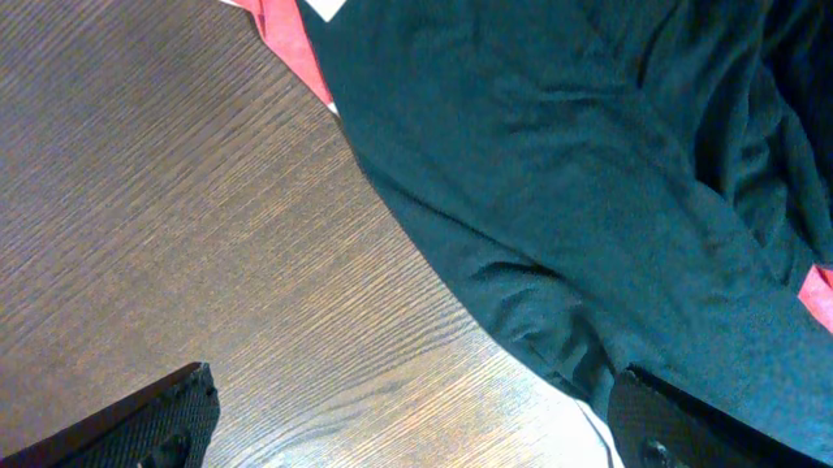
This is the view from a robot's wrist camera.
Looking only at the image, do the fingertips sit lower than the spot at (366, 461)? No.
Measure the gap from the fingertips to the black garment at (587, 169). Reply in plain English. The distance separating the black garment at (587, 169) from the fingertips is 19.7 cm.
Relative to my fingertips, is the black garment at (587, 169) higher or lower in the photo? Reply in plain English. In the photo, the black garment at (587, 169) appears higher than the fingertips.
